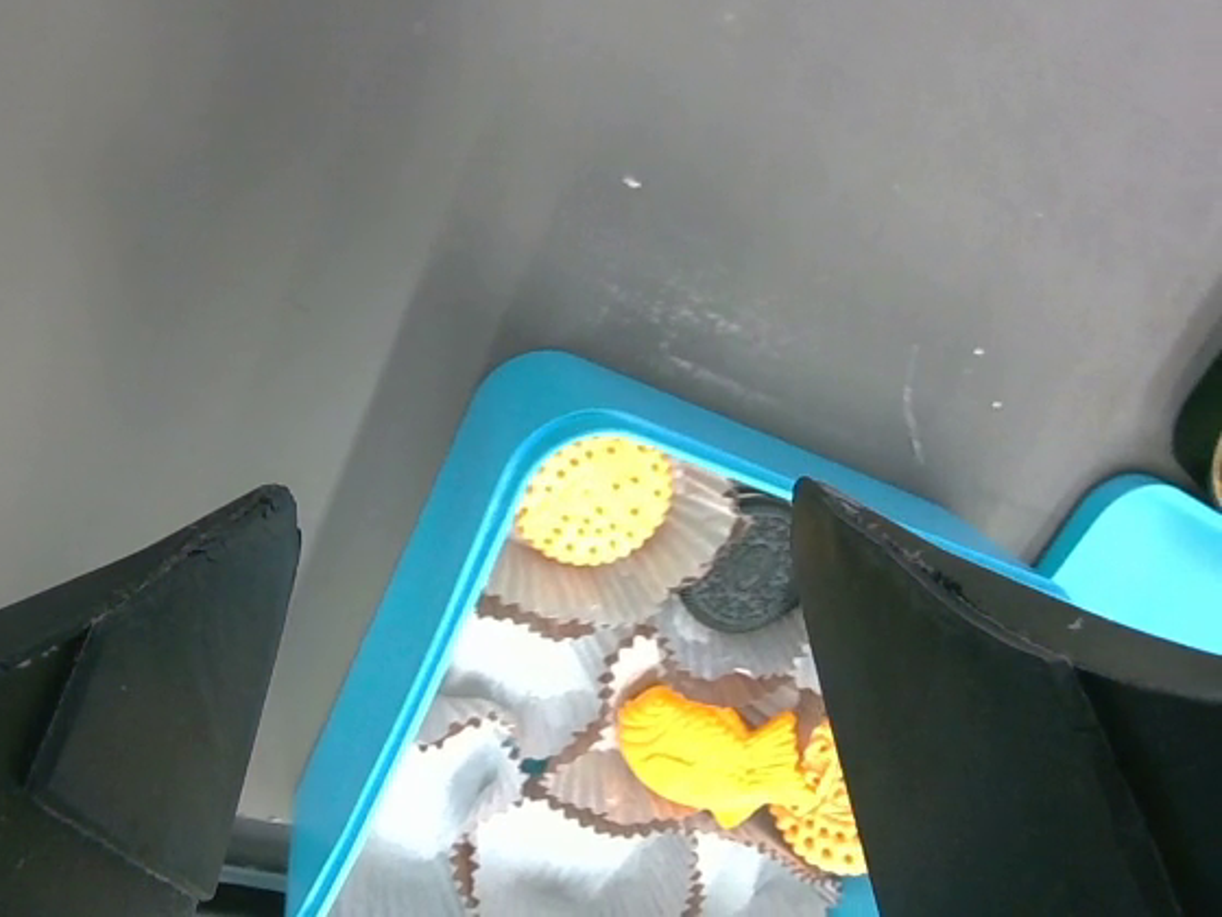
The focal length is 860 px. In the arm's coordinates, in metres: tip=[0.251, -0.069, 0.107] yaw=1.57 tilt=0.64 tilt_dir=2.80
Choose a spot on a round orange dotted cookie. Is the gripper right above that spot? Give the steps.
Round orange dotted cookie: pixel (598, 496)
Spot straight below the gripper: (462, 374)
Gap right in the image ~ 0.036 m
Gap up in the image ~ -0.035 m
Image right, in the arm's axes = (cos(yaw), sin(yaw)) = (cos(1.57), sin(1.57)) = (0.001, 1.000)
Image up, in the arm's axes = (-sin(yaw), cos(yaw)) = (-1.000, 0.001)
Move = gap right * image right + gap up * image up = 0.036 * (0.001, 1.000) + (-0.035) * (-1.000, 0.001) = (0.035, 0.036) m
New position = tip + move = (0.251, -0.069) + (0.035, 0.036) = (0.286, -0.033) m
Length of the move = sqrt(0.035**2 + 0.036**2) = 0.050 m
Lined up (within 0.02 m)? 0.050 >= 0.02, so no
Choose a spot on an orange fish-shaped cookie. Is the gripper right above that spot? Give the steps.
Orange fish-shaped cookie: pixel (690, 752)
Spot straight below the gripper: (462, 374)
Gap right in the image ~ 0.064 m
Gap up in the image ~ -0.118 m
Image right, in the arm's axes = (cos(yaw), sin(yaw)) = (cos(1.57), sin(1.57)) = (0.001, 1.000)
Image up, in the arm's axes = (-sin(yaw), cos(yaw)) = (-1.000, 0.001)
Move = gap right * image right + gap up * image up = 0.064 * (0.001, 1.000) + (-0.118) * (-1.000, 0.001) = (0.118, 0.064) m
New position = tip + move = (0.251, -0.069) + (0.118, 0.064) = (0.369, -0.005) m
Length of the move = sqrt(0.118**2 + 0.064**2) = 0.134 m
Lined up (within 0.02 m)? 0.134 >= 0.02, so no
